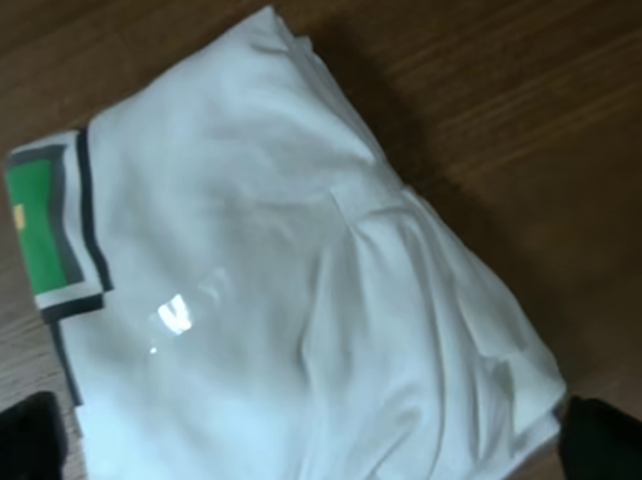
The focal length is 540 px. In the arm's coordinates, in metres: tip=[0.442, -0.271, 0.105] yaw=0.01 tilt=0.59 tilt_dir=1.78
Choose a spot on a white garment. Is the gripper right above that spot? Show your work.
White garment: pixel (321, 386)
Going straight down, the gripper lands at: (361, 366)
Gap right in the picture ≈ -0.013 m
Gap up in the picture ≈ -0.007 m
Picture right, in the arm's axes = (cos(yaw), sin(yaw)) = (cos(0.01), sin(0.01)) = (1.000, 0.010)
Picture up, in the arm's axes = (-sin(yaw), cos(yaw)) = (-0.010, 1.000)
Move = gap right × picture right + gap up × picture up = -0.013 × (1.000, 0.010) + (-0.007) × (-0.010, 1.000) = (-0.013, -0.007) m
New position = tip + move = (0.442, -0.271) + (-0.013, -0.007) = (0.429, -0.278) m
Distance to move = √((-0.013)² + (-0.007)²) = 0.015 m
Lined up (within 0.02 m)? 0.015 < 0.02, so yes
